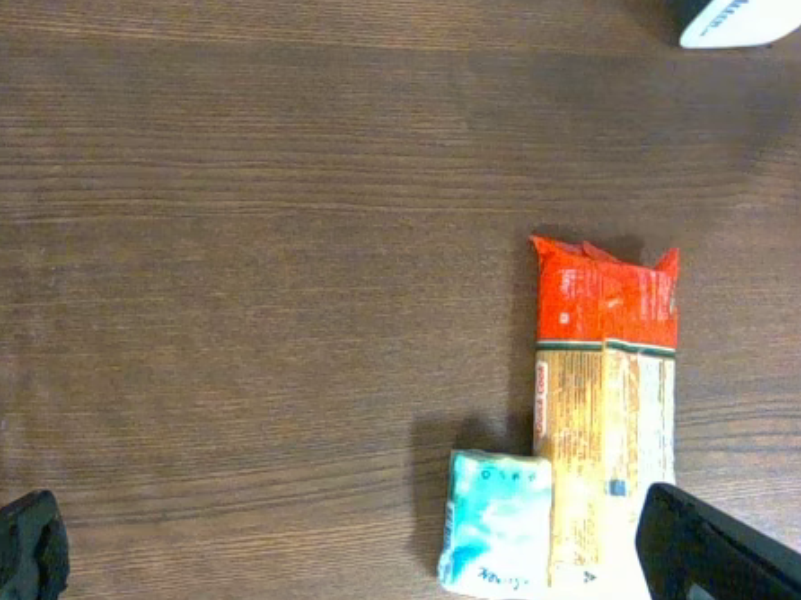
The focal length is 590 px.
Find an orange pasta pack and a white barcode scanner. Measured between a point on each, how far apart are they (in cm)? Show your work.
Orange pasta pack: pixel (607, 300), depth ≈ 33.3 cm
White barcode scanner: pixel (746, 17), depth ≈ 37.3 cm
Offset in the image plane ≈ 21.4 cm
Depth offset = 37.3 - 33.3 = 4.0 cm
Distance = sqrt(offset in the image plane^2 + depth offset^2) = sqrt(21.4^2 + 4.0^2) = 21.8 cm
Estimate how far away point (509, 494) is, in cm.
31.2
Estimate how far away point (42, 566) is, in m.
0.092
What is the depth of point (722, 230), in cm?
39.4
